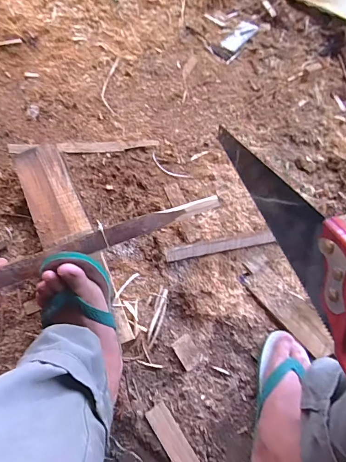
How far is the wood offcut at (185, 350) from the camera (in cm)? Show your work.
Endpoints: (178, 337), (196, 366)
Physical size ≈ 6.3 cm
Size in the image = √((196 − 178)² + (366 − 337)²) = 34 px
Focal length ≈ 340 px
Depth = focal length × physical size ÷ size in the image = 340 × 6.3 ÷ 34 = 63.0 cm
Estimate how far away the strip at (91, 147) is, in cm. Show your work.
Endpoints: (8, 149), (158, 145)
Physical size ≈ 32.7 cm
Size in the image = √((158 − 8)² + (149 − 145)²) = 150 px
Depth = focal length × physical size ÷ size in the image = 340 × 32.7 ÷ 150 = 74.1 cm
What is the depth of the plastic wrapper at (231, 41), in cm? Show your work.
Endpoints: (217, 56), (257, 25)
Physical size ≈ 12.3 cm
Size in the image = √((257 − 217)² + (56 − 25)²) = 51 px
Depth = focal length × physical size ÷ size in the image = 340 × 12.3 ÷ 51 = 82.0 cm
